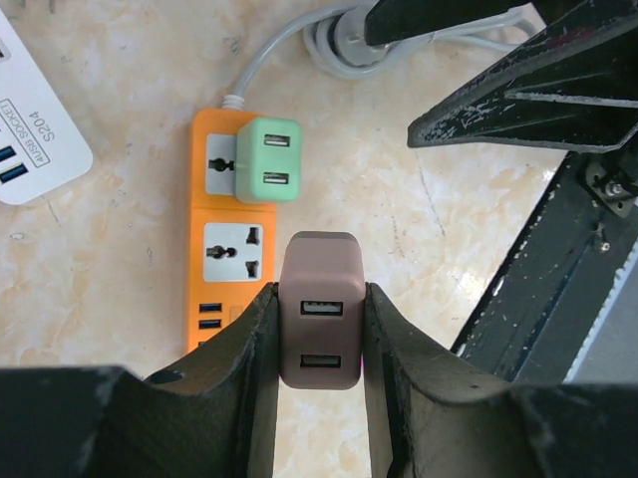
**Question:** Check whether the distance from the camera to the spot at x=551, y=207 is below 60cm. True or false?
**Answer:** True

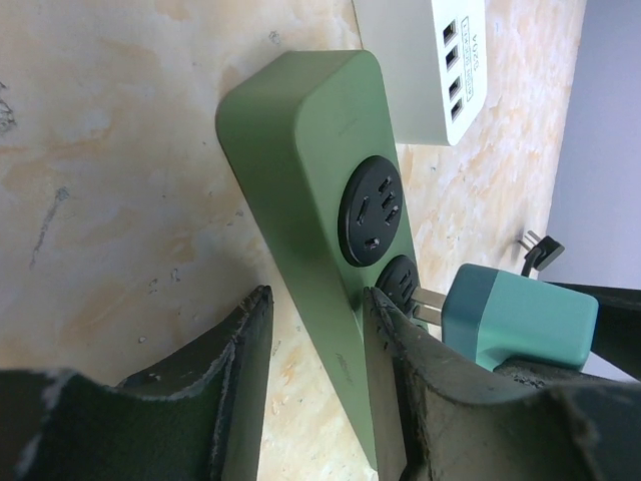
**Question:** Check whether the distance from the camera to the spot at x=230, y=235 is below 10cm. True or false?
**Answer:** False

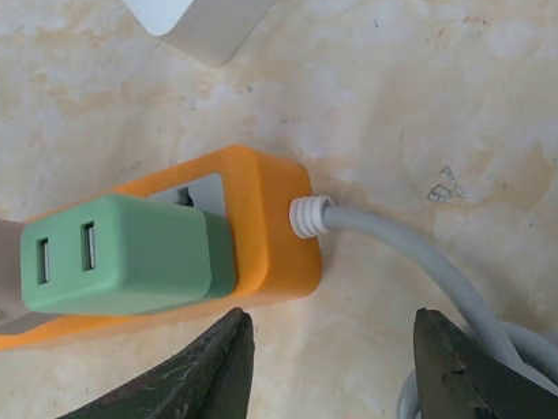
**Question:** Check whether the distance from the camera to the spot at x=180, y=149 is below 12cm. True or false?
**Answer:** False

